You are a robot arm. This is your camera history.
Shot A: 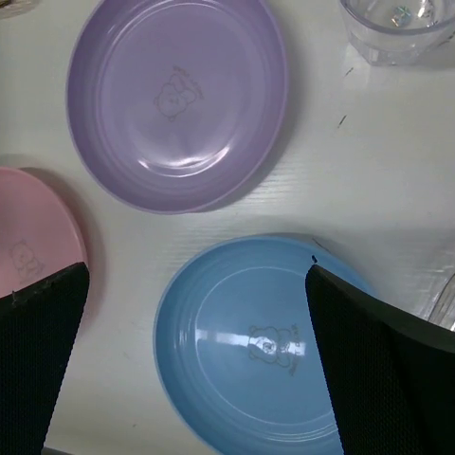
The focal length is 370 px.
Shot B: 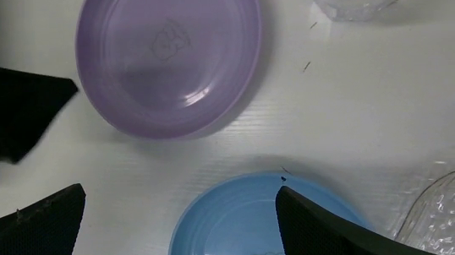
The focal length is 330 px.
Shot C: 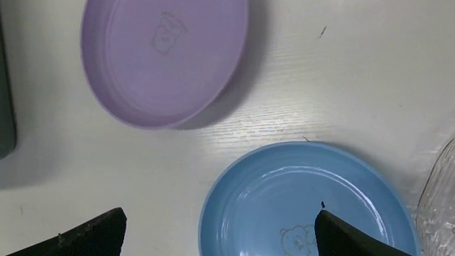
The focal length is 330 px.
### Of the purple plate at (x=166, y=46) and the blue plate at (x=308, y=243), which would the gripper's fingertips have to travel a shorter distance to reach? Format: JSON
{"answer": "blue plate"}

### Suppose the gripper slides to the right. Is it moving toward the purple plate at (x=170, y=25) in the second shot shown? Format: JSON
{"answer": false}

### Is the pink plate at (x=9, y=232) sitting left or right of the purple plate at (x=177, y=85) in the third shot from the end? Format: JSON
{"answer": "left"}

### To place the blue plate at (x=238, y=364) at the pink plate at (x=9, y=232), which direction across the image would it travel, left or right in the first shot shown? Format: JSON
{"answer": "left"}

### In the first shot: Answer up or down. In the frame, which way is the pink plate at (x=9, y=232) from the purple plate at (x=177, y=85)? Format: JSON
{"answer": "down"}

